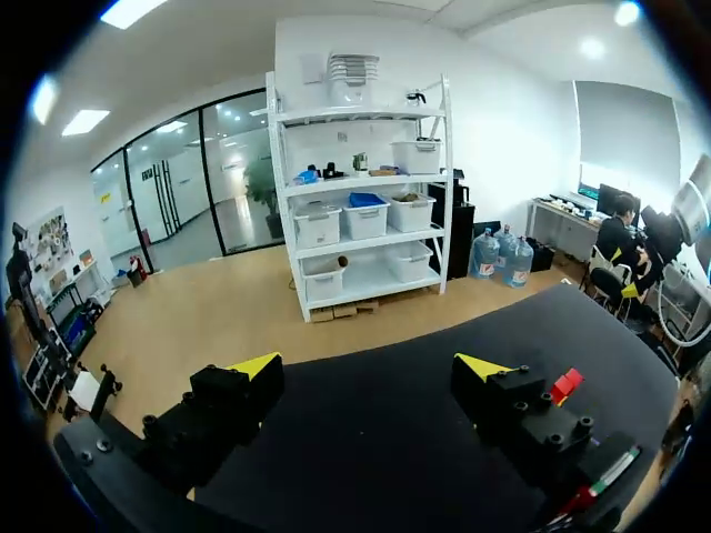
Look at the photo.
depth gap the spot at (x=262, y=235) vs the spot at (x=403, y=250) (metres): 1.0
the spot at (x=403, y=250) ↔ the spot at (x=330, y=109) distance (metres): 1.2
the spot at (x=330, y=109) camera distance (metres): 1.1
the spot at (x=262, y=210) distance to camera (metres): 2.7
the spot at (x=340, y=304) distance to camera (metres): 1.7
